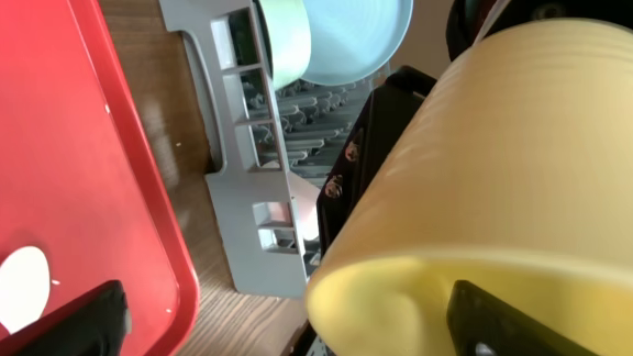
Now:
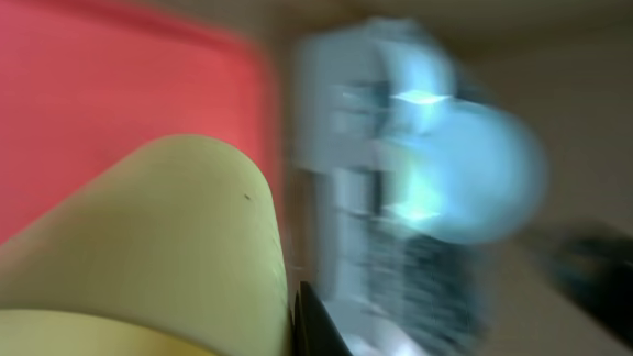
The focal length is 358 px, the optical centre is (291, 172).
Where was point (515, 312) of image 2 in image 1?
hidden
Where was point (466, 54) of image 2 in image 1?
out of view
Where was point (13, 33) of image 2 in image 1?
out of view
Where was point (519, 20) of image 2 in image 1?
out of view
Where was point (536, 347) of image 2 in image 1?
hidden
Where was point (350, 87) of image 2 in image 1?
out of view
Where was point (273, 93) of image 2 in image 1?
out of view
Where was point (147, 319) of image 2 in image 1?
moved
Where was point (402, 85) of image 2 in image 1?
out of view
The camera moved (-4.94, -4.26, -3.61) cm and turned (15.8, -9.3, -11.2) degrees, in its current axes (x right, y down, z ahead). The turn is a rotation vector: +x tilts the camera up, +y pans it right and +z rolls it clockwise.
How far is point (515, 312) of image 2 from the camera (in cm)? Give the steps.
In image 1: hidden, so can't triangulate
Estimated depth ≈ 73.9 cm
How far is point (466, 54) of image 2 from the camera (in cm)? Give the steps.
In image 1: out of view, so can't triangulate
Estimated depth ≈ 80.6 cm
